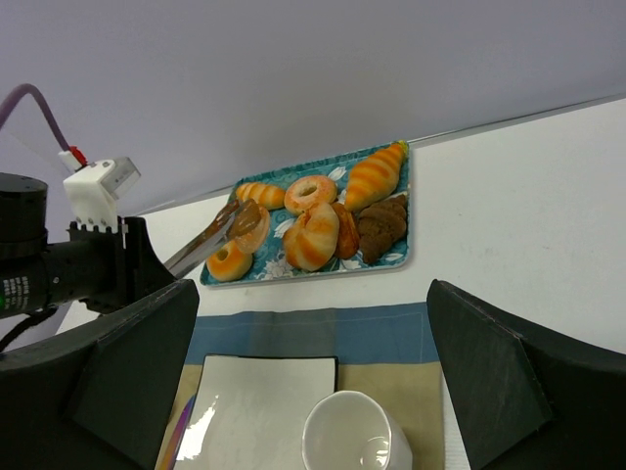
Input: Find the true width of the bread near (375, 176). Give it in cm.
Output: 6.9 centimeters
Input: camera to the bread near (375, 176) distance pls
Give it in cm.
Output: 60.2 centimeters
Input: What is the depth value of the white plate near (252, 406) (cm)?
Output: 49.2 centimeters
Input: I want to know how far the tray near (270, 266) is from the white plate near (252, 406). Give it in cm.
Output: 22.6 centimeters
